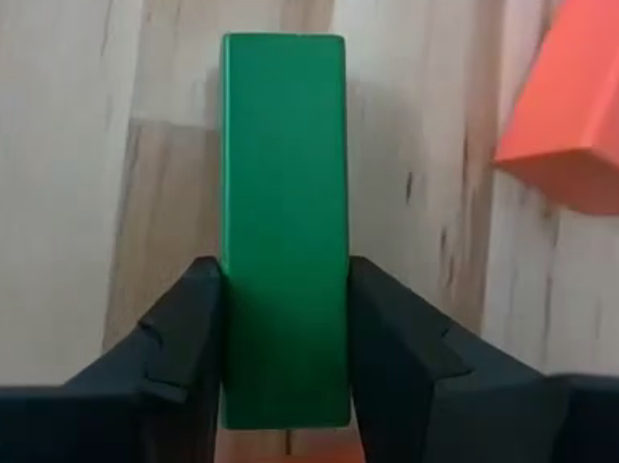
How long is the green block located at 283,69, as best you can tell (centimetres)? I'd guess 6.7 centimeters.
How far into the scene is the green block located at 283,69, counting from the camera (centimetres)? About 9.1 centimeters.
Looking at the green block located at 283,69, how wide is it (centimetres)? 2.1 centimeters
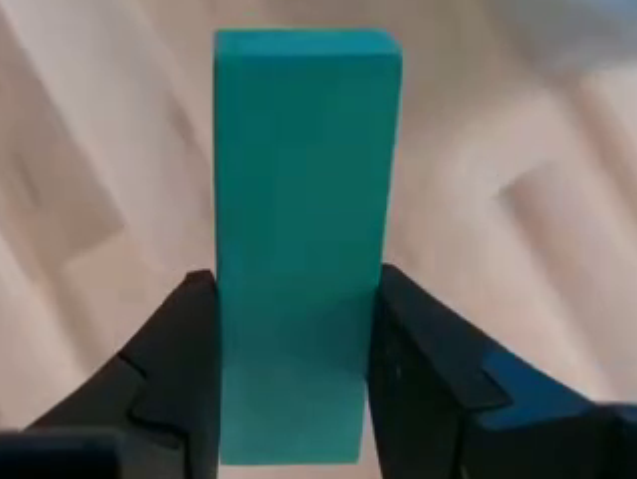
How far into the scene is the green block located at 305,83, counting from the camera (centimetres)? About 8.2 centimeters.
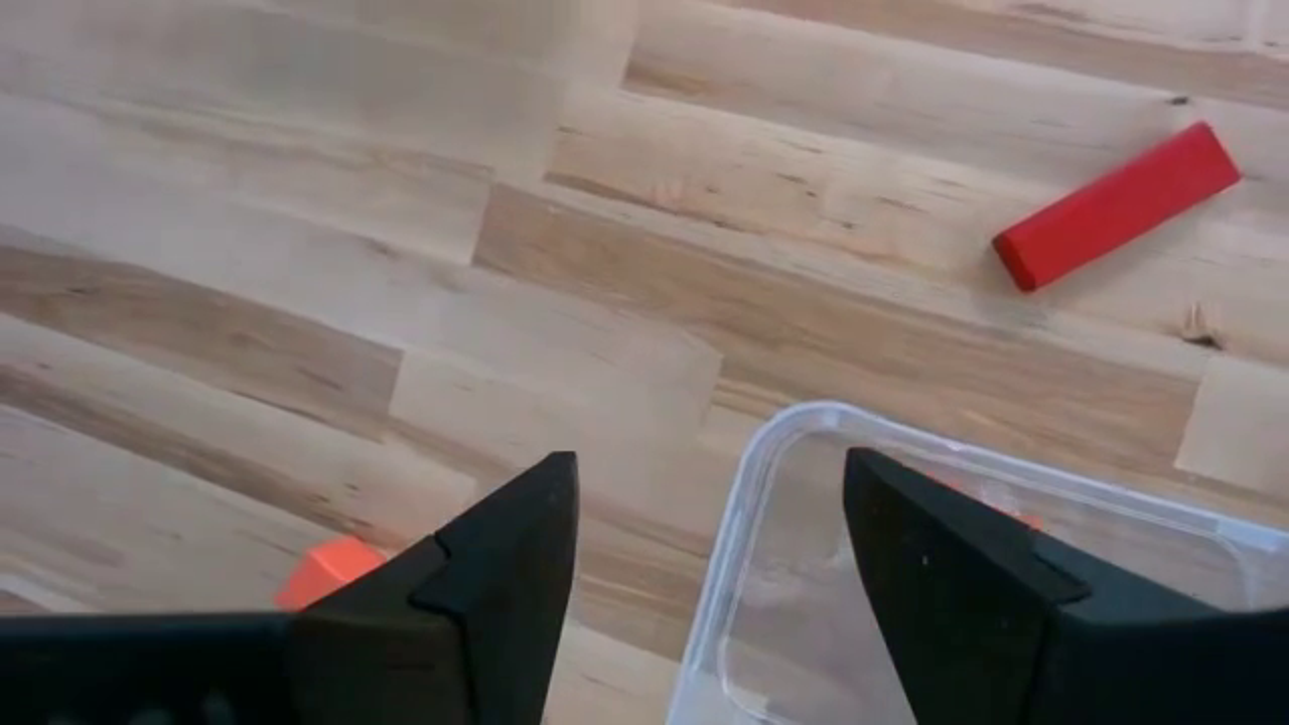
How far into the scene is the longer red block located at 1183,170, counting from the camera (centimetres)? About 22.9 centimeters.
